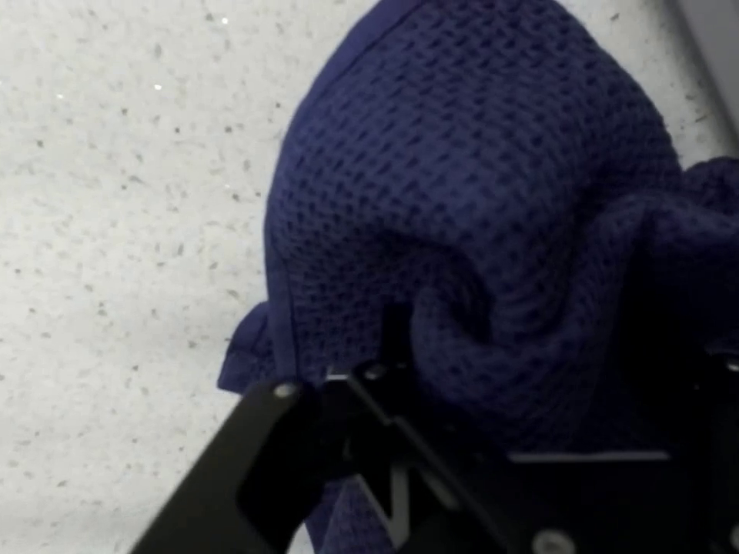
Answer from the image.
Prompt: From where this photo was taken, how far away is the navy cloth seen at (471,138)?
(A) 51.9 cm
(B) 10.9 cm
(C) 30.9 cm
(D) 18.4 cm
Response: B

Prompt: Guess how far the surface at (148,316) is from the lens.
(A) 12.5 cm
(B) 18.4 cm
(C) 8.5 cm
Response: B

Prompt: Between the surface at (551,527) and the surface at (55,486), which is at greater depth?
(A) the surface at (55,486)
(B) the surface at (551,527)
Response: A

Prompt: From the navy cloth seen at (471,138), how far is the surface at (378,180)?
(A) 3.7 cm
(B) 2.0 cm
Response: B

Prompt: Determine whether the surface at (378,180) is positioned at a distance of less than 20 cm from the camera.
(A) No
(B) Yes
Response: B

